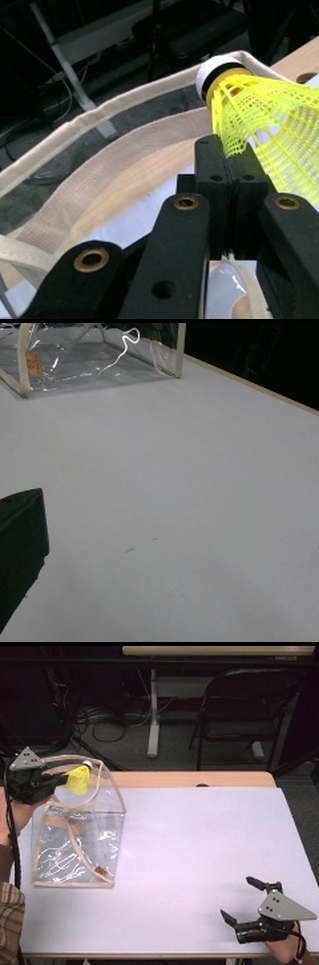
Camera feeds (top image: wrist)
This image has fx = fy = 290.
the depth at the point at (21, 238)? Depth: 181 mm.
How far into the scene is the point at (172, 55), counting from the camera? 1104 mm or so.
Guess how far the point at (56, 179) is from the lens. Maybe 203 mm.
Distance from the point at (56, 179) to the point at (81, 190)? Roughly 18 mm in a straight line.
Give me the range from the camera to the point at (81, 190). Close to 212 mm.
